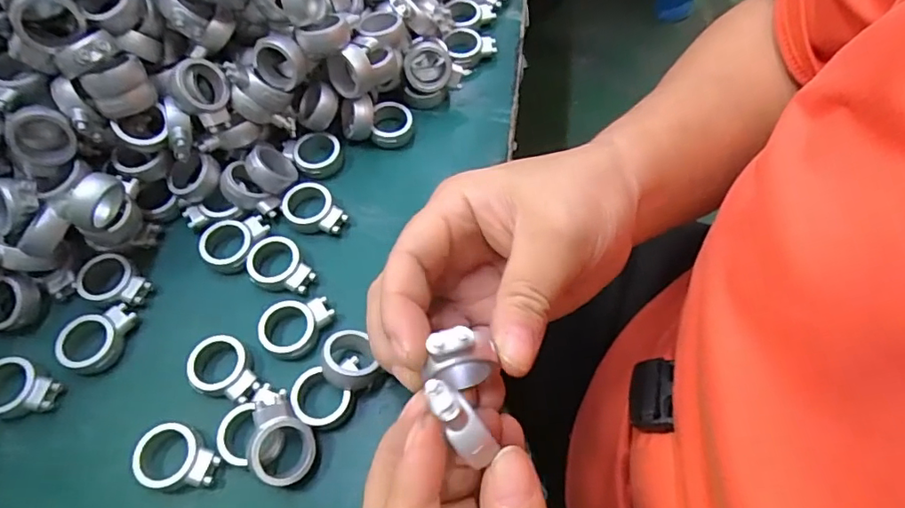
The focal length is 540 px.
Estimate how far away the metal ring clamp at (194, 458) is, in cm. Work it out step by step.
Edges: (131, 461), (221, 461)
Physical span ≈ 3.8 cm
Span in the image = 221 - 131 = 90 px
Distance = focal length · physical span / span in the image = 540 · 3.8 / 90 = 22.8 cm
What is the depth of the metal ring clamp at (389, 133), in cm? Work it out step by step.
Edges: (391, 101), (391, 149)
Physical span ≈ 2.7 cm
Span in the image = 149 - 101 = 48 px
Distance = focal length · physical span / span in the image = 540 · 2.7 / 48 = 30.4 cm
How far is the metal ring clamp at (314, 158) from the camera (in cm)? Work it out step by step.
Edges: (284, 154), (343, 154)
Physical span ≈ 3.3 cm
Span in the image = 343 - 284 = 59 px
Distance = focal length · physical span / span in the image = 540 · 3.3 / 59 = 30.2 cm
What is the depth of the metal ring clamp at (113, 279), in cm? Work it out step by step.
Edges: (74, 283), (152, 290)
Physical span ≈ 3.9 cm
Span in the image = √((152 - 74)² + (290 - 283)²) = 78 px
Distance = focal length · physical span / span in the image = 540 · 3.9 / 78 = 27.0 cm
